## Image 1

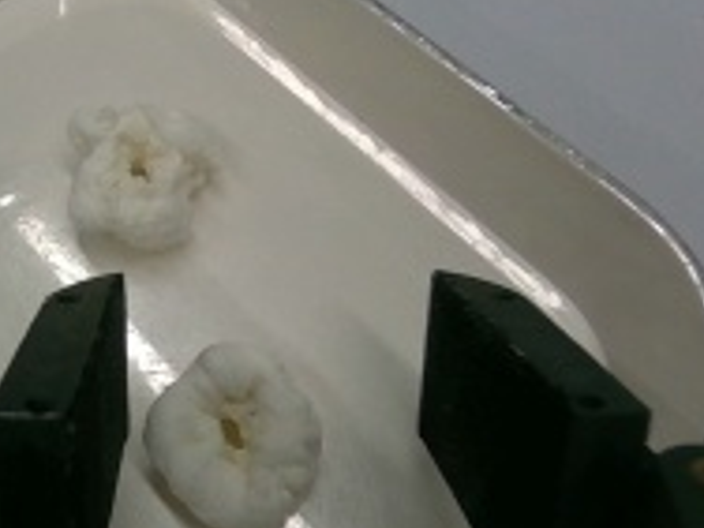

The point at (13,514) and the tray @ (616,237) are 9.0 cm apart.
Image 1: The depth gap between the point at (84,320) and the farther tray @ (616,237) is 4.1 cm.
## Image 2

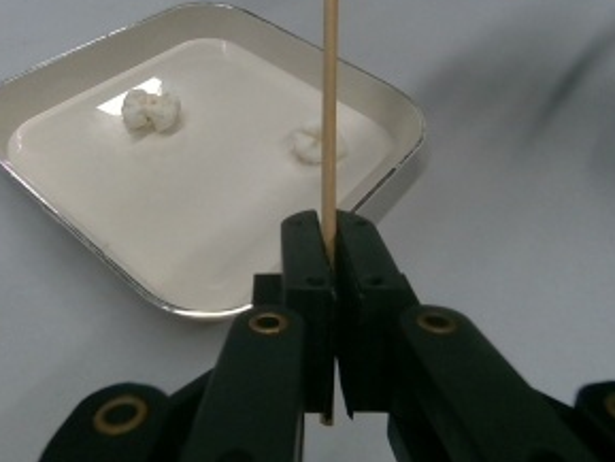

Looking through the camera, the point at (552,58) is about 29.6 cm away.
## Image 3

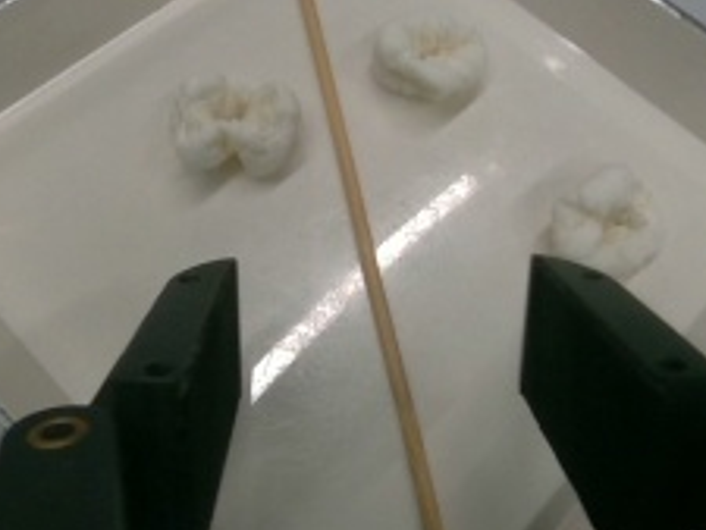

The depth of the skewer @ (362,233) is 13.6 cm.
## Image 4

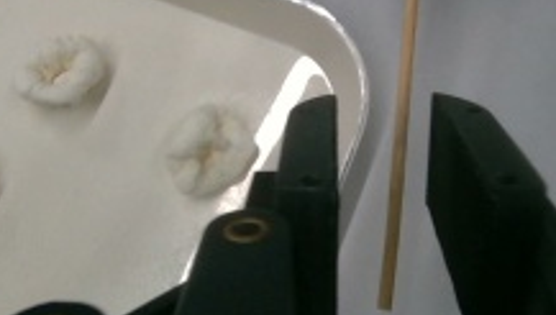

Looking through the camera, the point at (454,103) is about 9.4 cm away.
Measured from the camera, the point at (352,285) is 15.2 cm away.
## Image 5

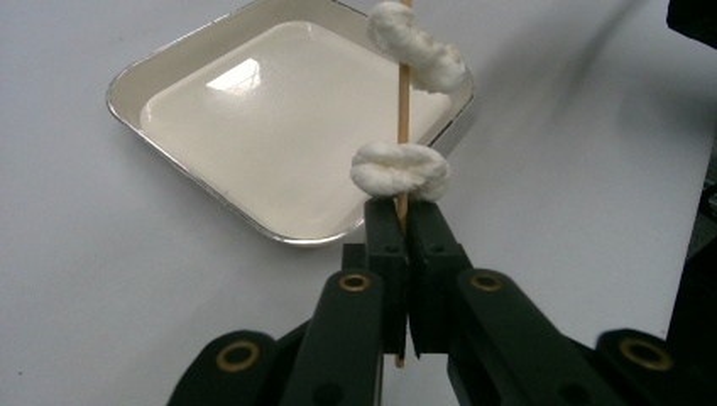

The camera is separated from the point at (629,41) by 27.0 cm.
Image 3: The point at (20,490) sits 5.5 cm from the camera.
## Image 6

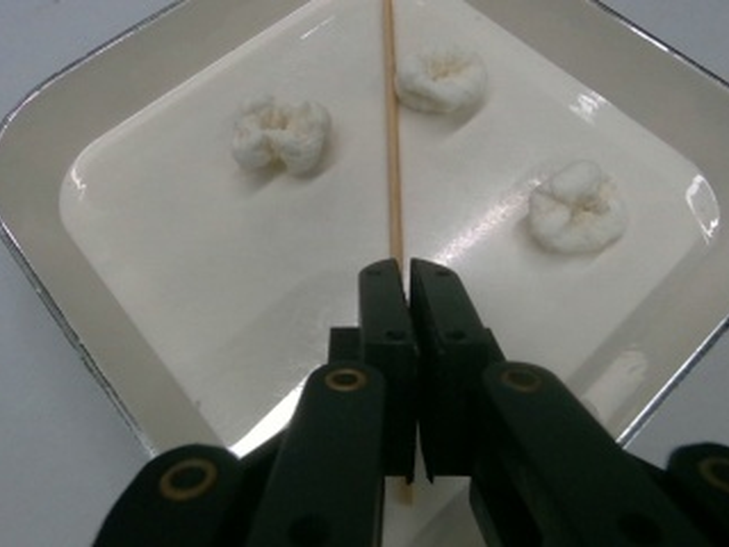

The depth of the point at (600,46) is 13.4 cm.
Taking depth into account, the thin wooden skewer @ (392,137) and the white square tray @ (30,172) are 9.4 cm apart.
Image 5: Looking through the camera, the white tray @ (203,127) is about 19.1 cm away.
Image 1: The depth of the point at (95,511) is 7.5 cm.
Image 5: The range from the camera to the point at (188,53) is 20.8 cm.
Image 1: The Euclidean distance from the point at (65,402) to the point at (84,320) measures 1.6 cm.
